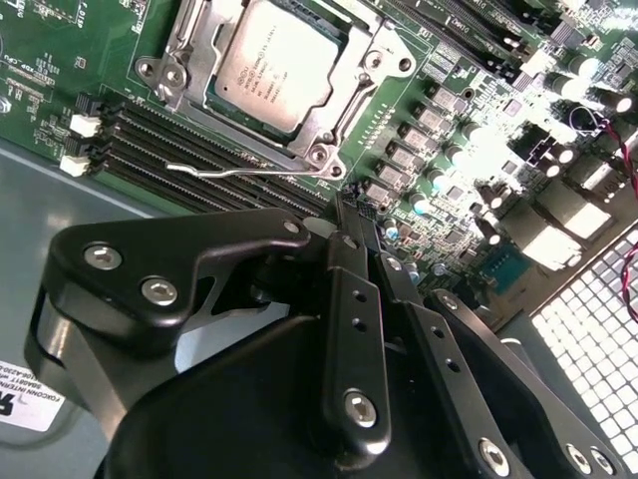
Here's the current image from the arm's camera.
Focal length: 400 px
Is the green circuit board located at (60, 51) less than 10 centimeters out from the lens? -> No.
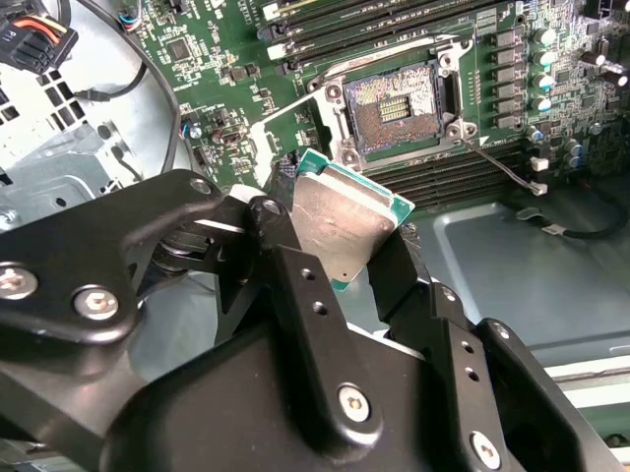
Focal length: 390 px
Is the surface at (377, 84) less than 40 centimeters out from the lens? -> Yes.
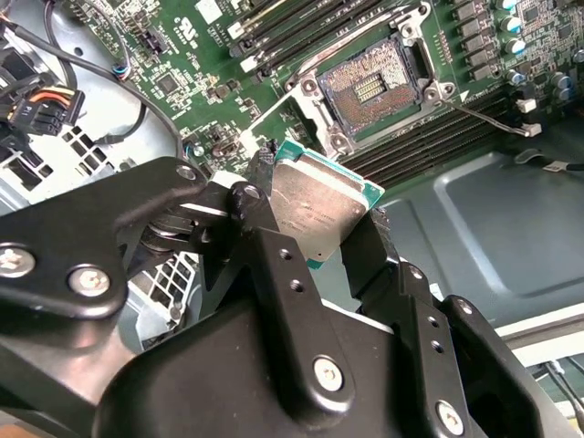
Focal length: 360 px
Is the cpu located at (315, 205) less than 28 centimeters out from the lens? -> Yes.
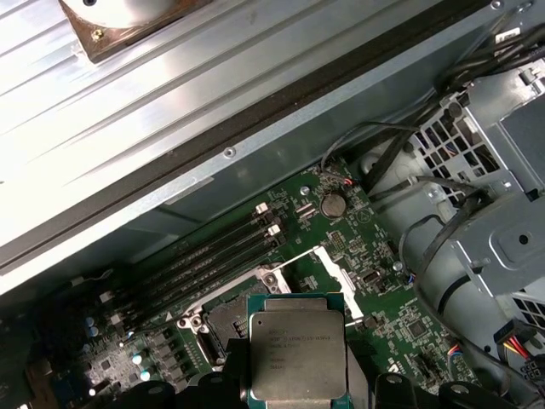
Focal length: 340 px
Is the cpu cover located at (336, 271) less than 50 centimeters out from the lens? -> Yes.
